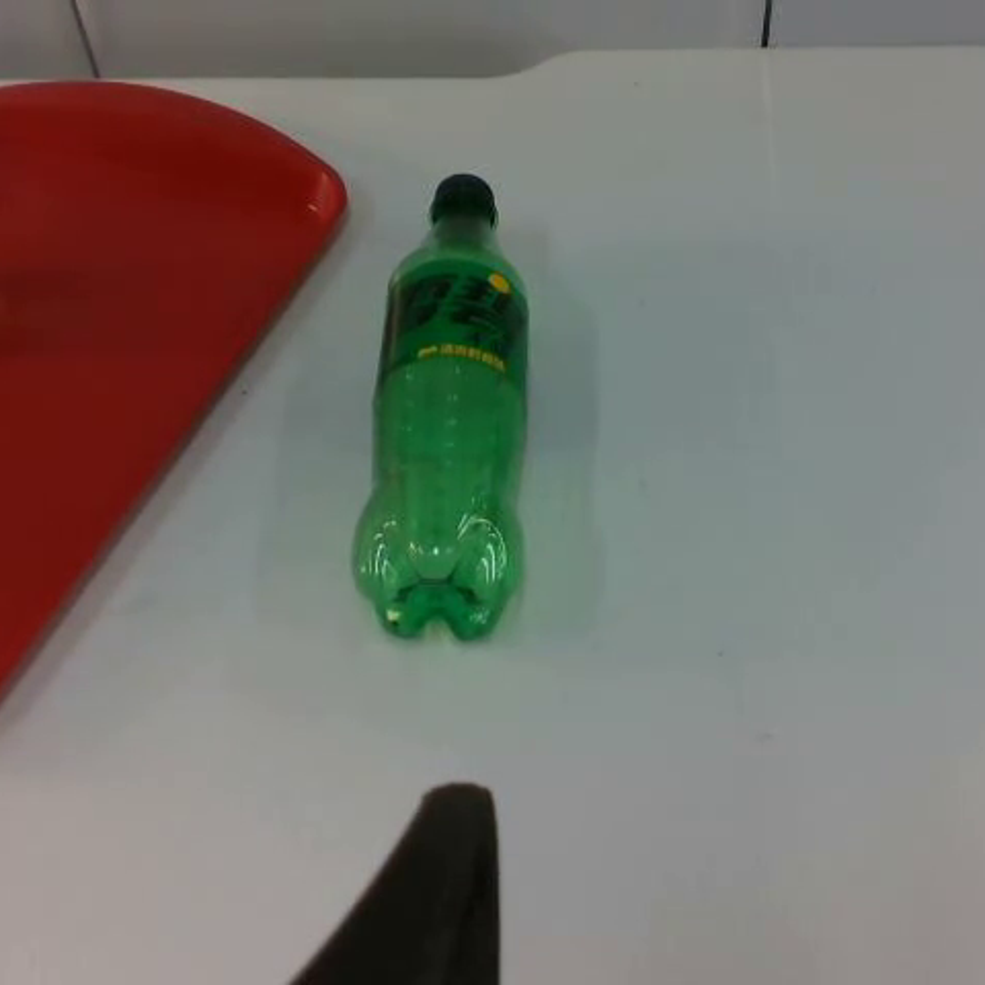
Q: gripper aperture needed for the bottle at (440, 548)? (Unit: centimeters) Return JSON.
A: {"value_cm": 5.8}
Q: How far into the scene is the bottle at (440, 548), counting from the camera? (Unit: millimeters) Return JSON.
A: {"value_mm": 440}
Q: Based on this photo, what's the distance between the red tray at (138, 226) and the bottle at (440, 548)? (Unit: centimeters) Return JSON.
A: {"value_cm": 30.0}
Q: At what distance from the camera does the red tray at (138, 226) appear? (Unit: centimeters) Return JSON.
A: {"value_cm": 63.1}
